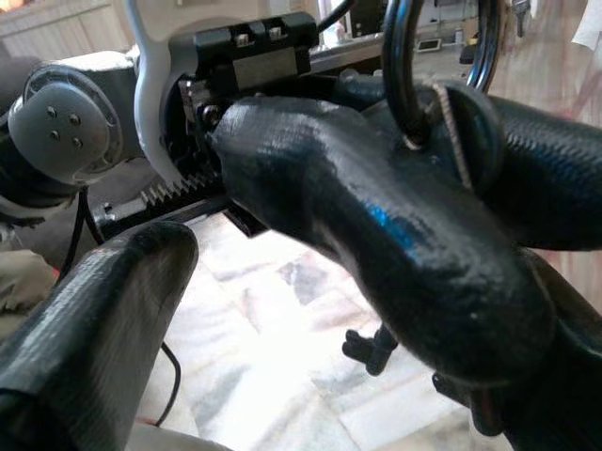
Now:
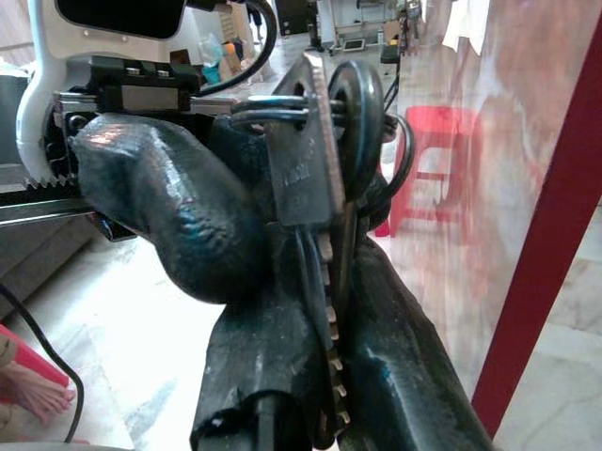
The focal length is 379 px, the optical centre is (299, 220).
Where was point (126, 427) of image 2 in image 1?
[192, 414]
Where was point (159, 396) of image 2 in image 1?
[223, 387]
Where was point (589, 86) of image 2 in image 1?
out of view
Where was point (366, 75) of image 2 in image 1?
moved
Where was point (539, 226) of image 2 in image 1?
out of view
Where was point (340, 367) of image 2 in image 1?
moved
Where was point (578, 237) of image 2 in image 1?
out of view
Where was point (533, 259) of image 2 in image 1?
out of view
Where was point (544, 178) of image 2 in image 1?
out of view
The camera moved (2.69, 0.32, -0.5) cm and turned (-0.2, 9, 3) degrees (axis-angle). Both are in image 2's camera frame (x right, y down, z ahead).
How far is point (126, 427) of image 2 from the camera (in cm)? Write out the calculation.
Same point in image 1: (192, 414)
Lens distortion: small
With the camera's turn undone = (192, 414) rotated by (0.2, -9, -3) degrees = (136, 431)
Parallax in x = 136 - 126 = 10 px
Pixels from centre = 136 - 299 = -163 px
Depth = (focal length * move right - pixels from centre * move ahead) / parallax = (379 * 2.69 - (-163) * (-0.5)) / 10 = (1019.51 - 81.5) / 10 = 938.01 / 10 = 93.8 cm
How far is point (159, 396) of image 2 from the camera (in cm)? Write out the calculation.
Same point in image 1: (223, 387)
Lens distortion: small
With the camera's turn undone = (223, 387) rotated by (0.2, -9, -3) degrees = (168, 398)
Parallax in x = 168 - 159 = 9 px, too small to triangulate
Estimated depth ~ 97.0 cm
